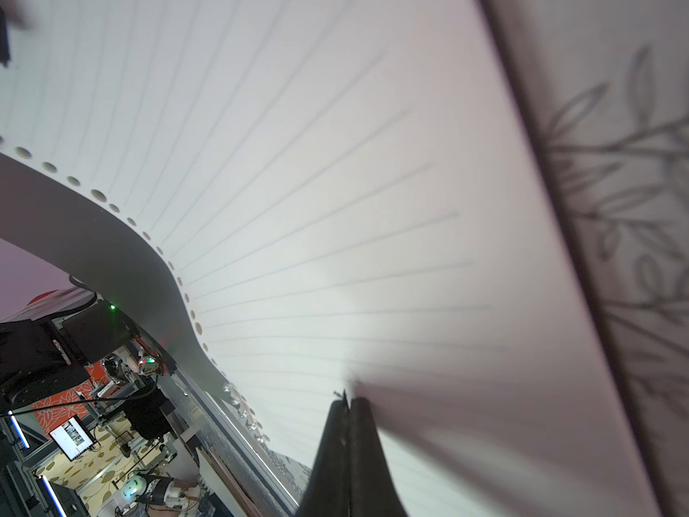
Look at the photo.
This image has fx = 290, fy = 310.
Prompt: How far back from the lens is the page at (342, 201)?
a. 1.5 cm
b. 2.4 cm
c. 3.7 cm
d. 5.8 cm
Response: d

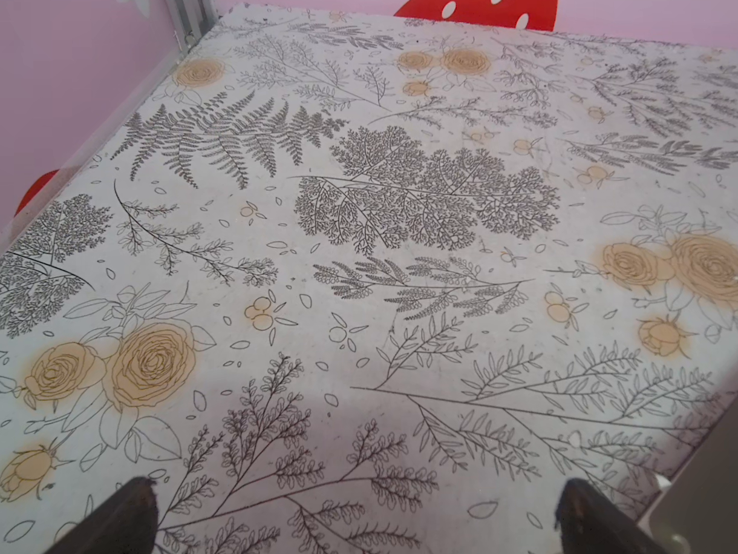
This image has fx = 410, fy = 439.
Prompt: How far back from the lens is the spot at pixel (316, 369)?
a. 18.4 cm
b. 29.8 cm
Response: a

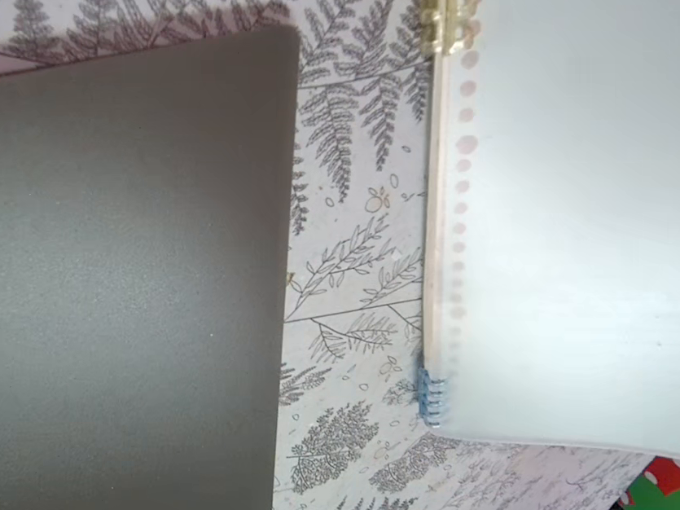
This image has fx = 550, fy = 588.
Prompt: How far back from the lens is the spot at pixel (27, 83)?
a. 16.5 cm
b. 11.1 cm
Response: b

